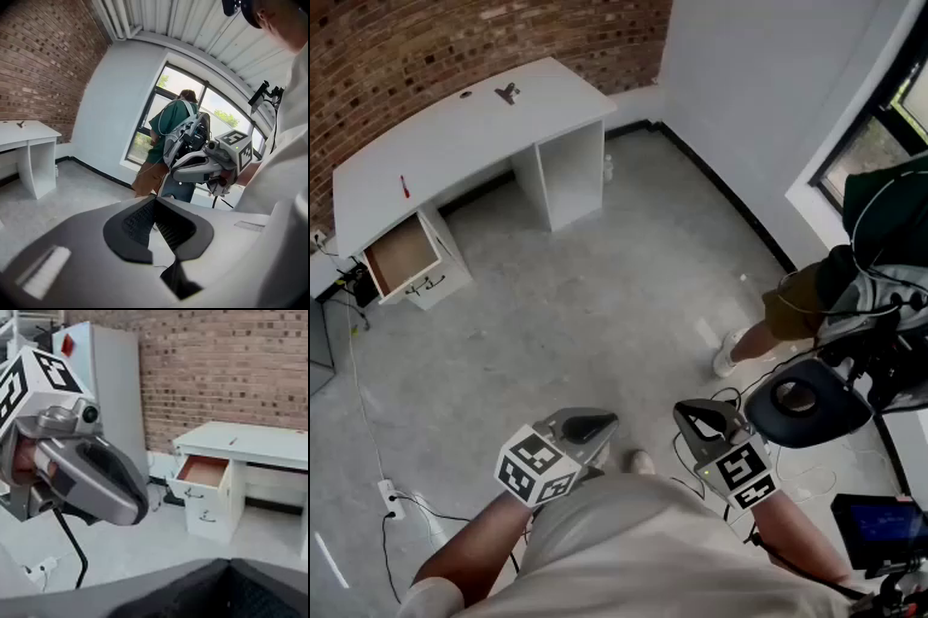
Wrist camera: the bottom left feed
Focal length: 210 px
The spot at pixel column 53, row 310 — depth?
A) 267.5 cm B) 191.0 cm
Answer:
A
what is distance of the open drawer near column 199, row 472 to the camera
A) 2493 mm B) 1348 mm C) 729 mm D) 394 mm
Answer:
B
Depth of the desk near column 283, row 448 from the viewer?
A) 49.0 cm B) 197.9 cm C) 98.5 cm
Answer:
C
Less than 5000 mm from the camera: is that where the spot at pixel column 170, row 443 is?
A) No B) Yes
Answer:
B
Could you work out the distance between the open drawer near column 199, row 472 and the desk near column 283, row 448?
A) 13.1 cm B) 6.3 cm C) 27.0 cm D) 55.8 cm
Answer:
D
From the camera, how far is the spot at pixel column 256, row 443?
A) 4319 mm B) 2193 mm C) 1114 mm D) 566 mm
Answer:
C
